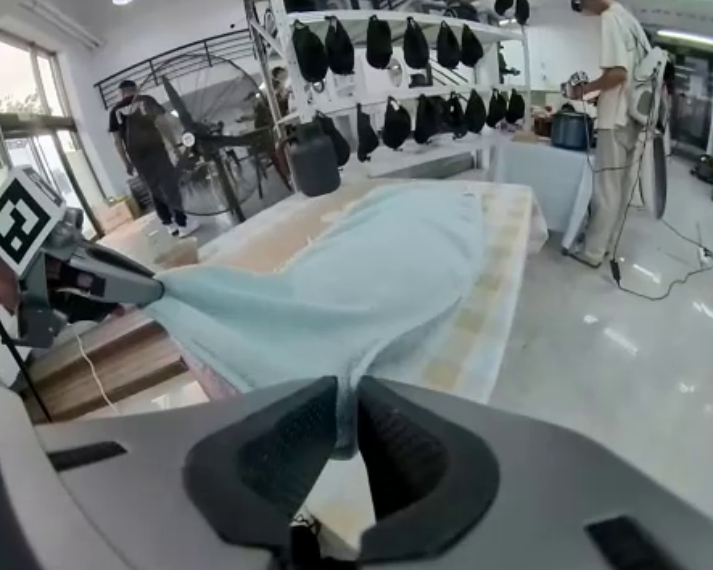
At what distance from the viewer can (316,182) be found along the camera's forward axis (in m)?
0.681

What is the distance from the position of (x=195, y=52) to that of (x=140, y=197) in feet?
12.021

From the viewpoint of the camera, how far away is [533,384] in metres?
0.850

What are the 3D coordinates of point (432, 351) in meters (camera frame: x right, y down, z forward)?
(0.070, 0.063, 0.220)

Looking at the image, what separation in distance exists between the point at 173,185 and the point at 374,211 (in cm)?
115.2

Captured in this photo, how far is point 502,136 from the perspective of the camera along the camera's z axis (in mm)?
1398

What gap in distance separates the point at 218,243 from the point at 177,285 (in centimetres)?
43.9

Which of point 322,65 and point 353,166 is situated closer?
point 322,65

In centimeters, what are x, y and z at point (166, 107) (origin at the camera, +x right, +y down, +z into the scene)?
(-88.8, -80.2, 76.1)

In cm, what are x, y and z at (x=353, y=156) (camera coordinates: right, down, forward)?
(-1.4, -64.8, 112.5)

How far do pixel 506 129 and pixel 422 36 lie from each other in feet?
3.503

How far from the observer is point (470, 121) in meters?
1.260

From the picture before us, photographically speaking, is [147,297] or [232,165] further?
[232,165]

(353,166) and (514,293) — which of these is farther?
(353,166)

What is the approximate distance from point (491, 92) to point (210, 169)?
1.894 metres

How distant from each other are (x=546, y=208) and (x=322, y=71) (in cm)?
150.7

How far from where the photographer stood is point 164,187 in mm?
986

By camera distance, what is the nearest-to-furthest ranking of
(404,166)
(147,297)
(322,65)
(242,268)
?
(147,297) → (242,268) → (322,65) → (404,166)

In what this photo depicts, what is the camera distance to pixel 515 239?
1.171 feet

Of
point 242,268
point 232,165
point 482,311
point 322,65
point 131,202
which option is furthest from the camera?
point 131,202

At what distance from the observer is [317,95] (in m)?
0.923

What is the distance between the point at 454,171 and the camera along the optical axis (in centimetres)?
227.4

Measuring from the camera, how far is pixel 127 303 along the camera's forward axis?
0.188 m
